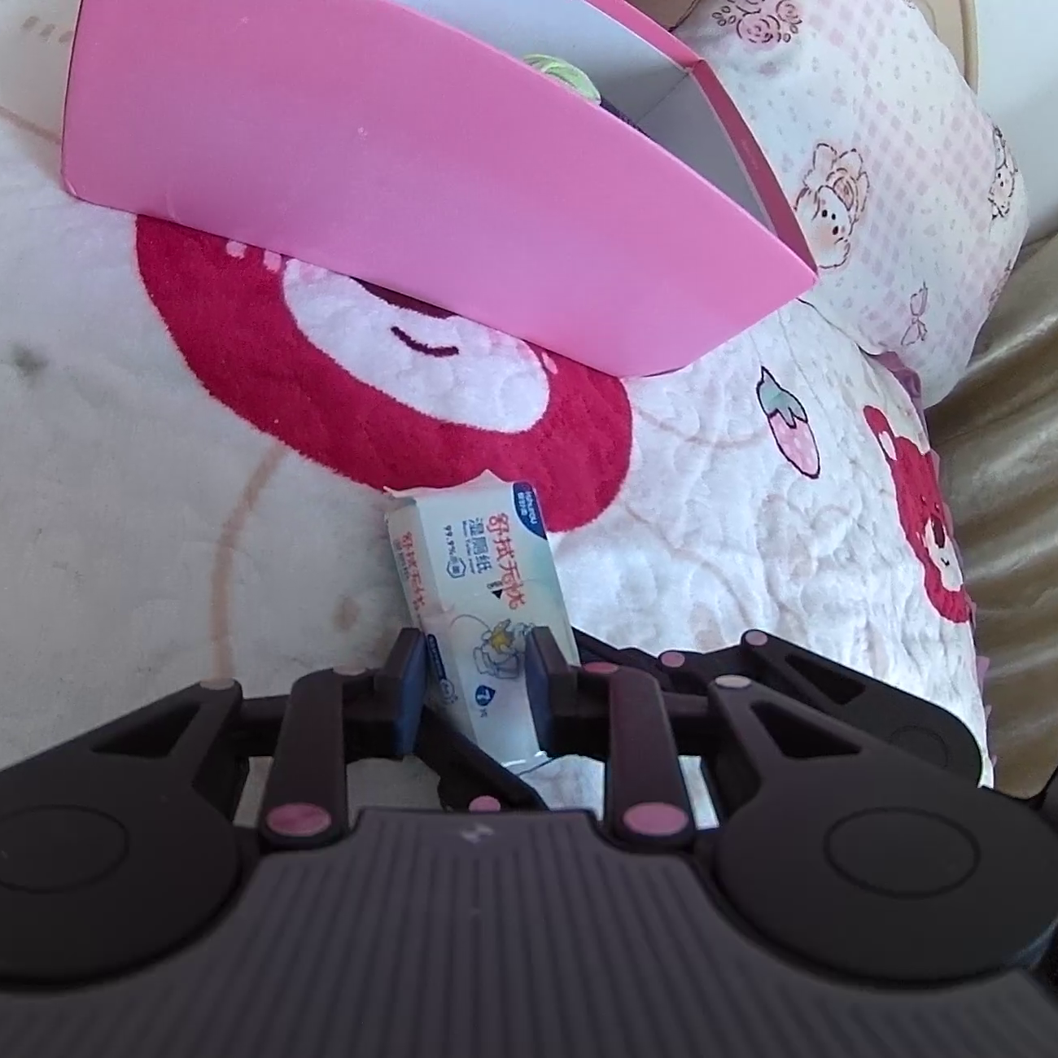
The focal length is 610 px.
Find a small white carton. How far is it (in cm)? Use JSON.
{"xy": [474, 560], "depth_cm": 16.4}
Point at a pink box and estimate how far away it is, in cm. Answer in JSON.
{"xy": [379, 141], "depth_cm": 16.1}
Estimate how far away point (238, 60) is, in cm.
12.8
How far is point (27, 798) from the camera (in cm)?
5.3
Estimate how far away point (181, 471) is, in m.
0.155
